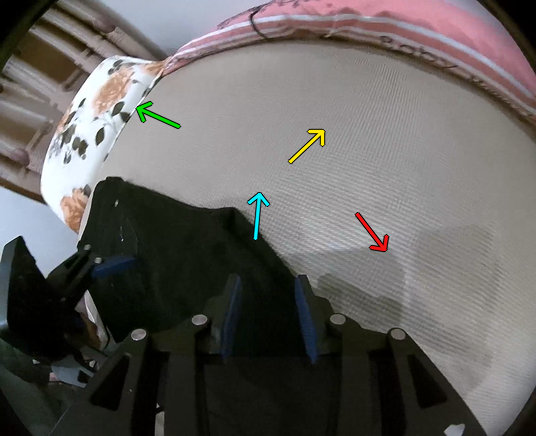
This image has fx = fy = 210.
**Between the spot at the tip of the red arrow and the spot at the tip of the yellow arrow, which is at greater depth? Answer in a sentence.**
Comparing how far the spot at the tip of the red arrow and the spot at the tip of the yellow arrow are from the camera, the farther is the spot at the tip of the yellow arrow.

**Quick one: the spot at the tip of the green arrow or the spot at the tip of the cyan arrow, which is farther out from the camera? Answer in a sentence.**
Of the spot at the tip of the cyan arrow and the spot at the tip of the green arrow, the one farther from the camera is the spot at the tip of the green arrow.

